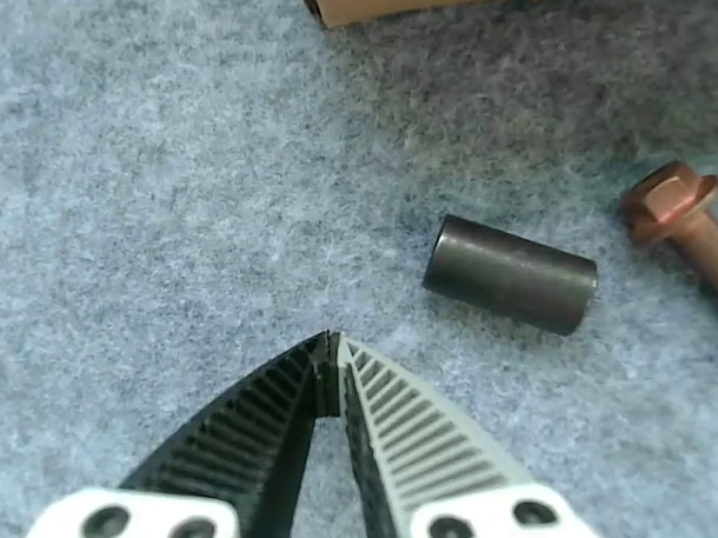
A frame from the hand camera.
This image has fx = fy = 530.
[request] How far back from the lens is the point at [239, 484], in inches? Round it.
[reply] Approx. 3 inches.
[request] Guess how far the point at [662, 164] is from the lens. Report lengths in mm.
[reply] Approx. 117 millimetres.
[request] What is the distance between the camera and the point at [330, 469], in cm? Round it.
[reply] Approx. 12 centimetres.
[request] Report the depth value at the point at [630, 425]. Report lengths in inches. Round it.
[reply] Approx. 5 inches.
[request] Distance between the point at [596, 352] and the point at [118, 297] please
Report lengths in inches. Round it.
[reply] Approx. 4 inches.
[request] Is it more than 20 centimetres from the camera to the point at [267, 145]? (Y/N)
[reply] N.
